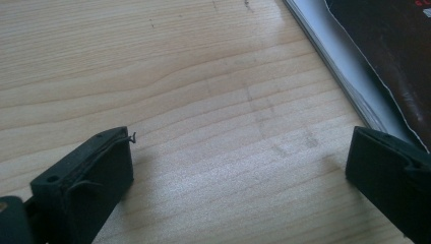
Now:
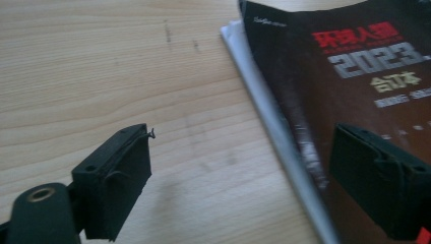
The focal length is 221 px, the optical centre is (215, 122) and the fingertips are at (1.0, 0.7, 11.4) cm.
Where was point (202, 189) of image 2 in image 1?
[278, 179]
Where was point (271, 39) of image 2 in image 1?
out of view
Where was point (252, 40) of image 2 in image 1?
out of view
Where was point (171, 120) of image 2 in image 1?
[228, 92]
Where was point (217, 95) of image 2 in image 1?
[281, 60]
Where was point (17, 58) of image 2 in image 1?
[36, 22]
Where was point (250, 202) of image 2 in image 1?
[344, 196]
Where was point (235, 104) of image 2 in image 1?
[306, 71]
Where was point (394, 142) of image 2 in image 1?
out of view
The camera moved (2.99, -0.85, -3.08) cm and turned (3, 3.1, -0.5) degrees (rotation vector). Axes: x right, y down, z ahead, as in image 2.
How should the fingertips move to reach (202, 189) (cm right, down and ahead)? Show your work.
In image 1: (278, 179)
Lens distortion: small
Without the rotation = (278, 179) rotated by (-3, -3.1, 0.5) degrees = (266, 191)
Parallax in x = 266 - 202 = 64 px
Pixels from centre = 266 - 215 = 51 px
Depth = (focal length × move right - pixels from centre × move ahead) / parallax = (221 × 2.99 - 51 × (-3.08)) / 64 = (660.79 - (-157.08)) / 64 = 817.87 / 64 = 12.8 cm
Right of the camera = (x - centre x) × depth / focal length = (202 - 215) × 12.8 / 221 = -0.8 cm
Down from the camera = (y - centre y) × depth / focal length = (189 - 122) × 12.8 / 221 = 3.9 cm
Offset = (right, down, depth) - fingertips = (-0.8, 3.9, 12.8) - (1.0, 0.7, 11.4) = (-1.8, 3.2, 1.4) cm
If I closed now, would that point be between the fingertips? no
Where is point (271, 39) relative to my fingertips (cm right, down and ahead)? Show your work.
In image 1: out of view, so can't triangulate
Depth by eye ≈ 18.0 cm
Right of the camera = (x - centre x) × depth / focal length = (271 - 215) × 18.0 / 221 = 4.6 cm
Down from the camera = (y - centre y) × depth / focal length = (39 - 122) × 18.0 / 221 = -6.8 cm
Offset = (right, down, depth) - fingertips = (4.6, -6.8, 18.0) - (1.0, 0.7, 11.4) = (3.6, -7.5, 6.6) cm
If I closed now, would that point be between the fingertips? no
